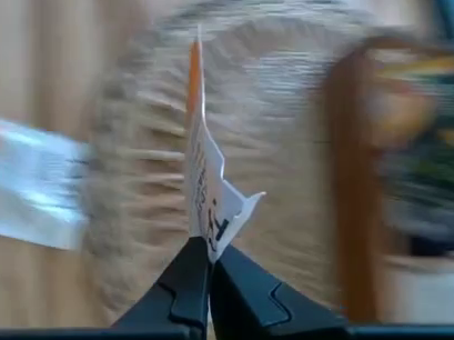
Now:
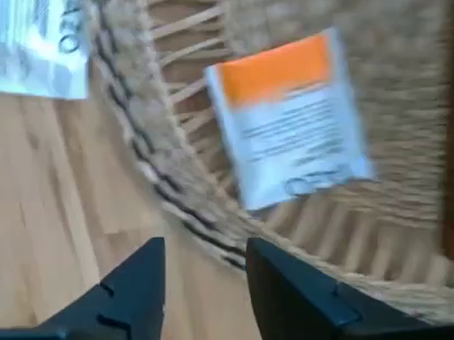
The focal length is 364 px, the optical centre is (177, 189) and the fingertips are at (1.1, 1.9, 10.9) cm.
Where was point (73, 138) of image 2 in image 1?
[47, 282]
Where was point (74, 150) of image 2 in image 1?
[46, 292]
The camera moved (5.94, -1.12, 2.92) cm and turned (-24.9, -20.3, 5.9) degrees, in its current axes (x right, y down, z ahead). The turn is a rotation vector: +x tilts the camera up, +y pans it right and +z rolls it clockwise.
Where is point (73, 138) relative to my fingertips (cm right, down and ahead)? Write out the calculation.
Match in image 1: (47, 282)
Lens distortion: small
Without the rotation = (47, 282) rotated by (24.9, 20.3, -5.9) degrees = (185, 125)
Shift in x = 185 - 73 = 112 px
Pixels from centre = 185 - 177 = 8 px
Depth = (focal length * move right - pixels from centre * move ahead) / shift = (364 * 5.94 - 8 * 2.92) / 112 = (2162.16 - 23.36) / 112 = 2138.8 / 112 = 19.1 cm
Right of the camera = (x - centre x) * depth / focal length = (73 - 177) * 19.1 / 364 = -5.5 cm
Down from the camera = (y - centre y) * depth / focal length = (138 - 189) * 19.1 / 364 = -2.7 cm
Offset = (right, down, depth) - fingertips = (-5.5, -2.7, 19.1) - (1.1, 1.9, 10.9) = (-6.6, -4.6, 8.2) cm
Between the fingers? no
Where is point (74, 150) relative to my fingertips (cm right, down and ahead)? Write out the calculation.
Match in image 1: (46, 292)
Lens distortion: small
Without the rotation = (46, 292) rotated by (24.9, 20.3, -5.9) degrees = (186, 134)
Shift in x = 186 - 74 = 112 px
Pixels from centre = 186 - 177 = 9 px
Depth = (focal length * move right - pixels from centre * move ahead) / shift = (364 * 5.94 - 9 * 2.92) / 112 = (2162.16 - 26.28) / 112 = 2135.88 / 112 = 19.1 cm
Right of the camera = (x - centre x) * depth / focal length = (74 - 177) * 19.1 / 364 = -5.4 cm
Down from the camera = (y - centre y) * depth / focal length = (150 - 189) * 19.1 / 364 = -2.0 cm
Offset = (right, down, depth) - fingertips = (-5.4, -2.0, 19.1) - (1.1, 1.9, 10.9) = (-6.5, -3.9, 8.2) cm
Between the fingers? no
